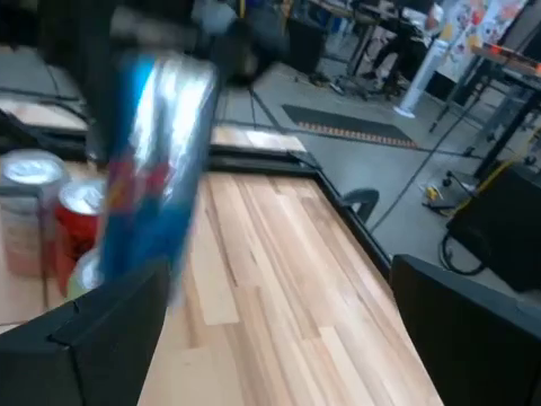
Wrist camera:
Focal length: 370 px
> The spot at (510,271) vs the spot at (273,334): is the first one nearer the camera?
No
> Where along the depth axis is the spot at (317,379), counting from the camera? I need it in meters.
0.392 meters
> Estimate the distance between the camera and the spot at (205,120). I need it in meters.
0.184 meters
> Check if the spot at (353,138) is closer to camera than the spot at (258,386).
No
